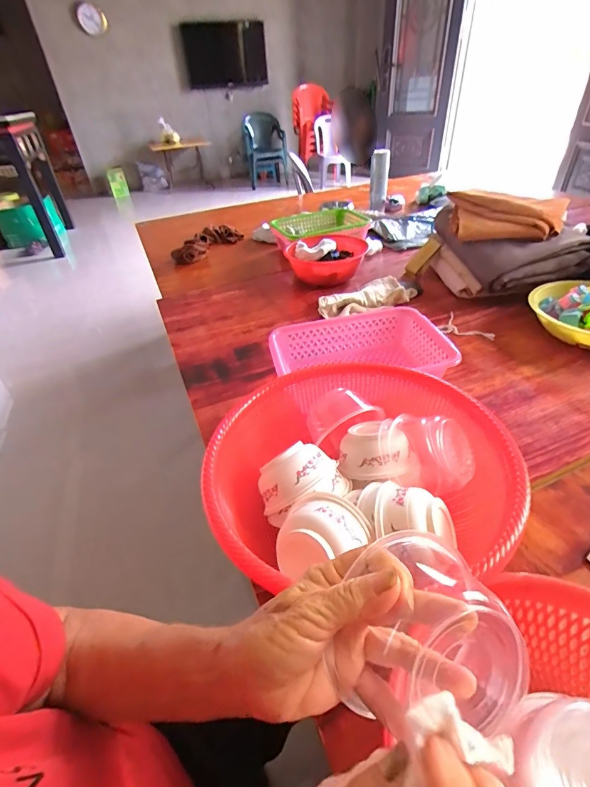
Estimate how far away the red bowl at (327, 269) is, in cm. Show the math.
Endpoints: (285, 256), (367, 248)
Real size: about 24.4 cm
Size in the image = sqrt((367 - 285)^2 + (256 - 248)^2) = 82 px
Focal length: about 380 px
Depth = focal length * real size / size in the image = 380 * 24.4 / 82 = 113.1 cm
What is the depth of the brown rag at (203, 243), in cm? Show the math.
Endpoints: (172, 258), (235, 229)
Real size: about 25.3 cm
Size in the image = sqrt((235 - 172)^2 + (258 - 229)^2) = 69 px
Depth = focal length * real size / size in the image = 380 * 25.3 / 69 = 139.3 cm
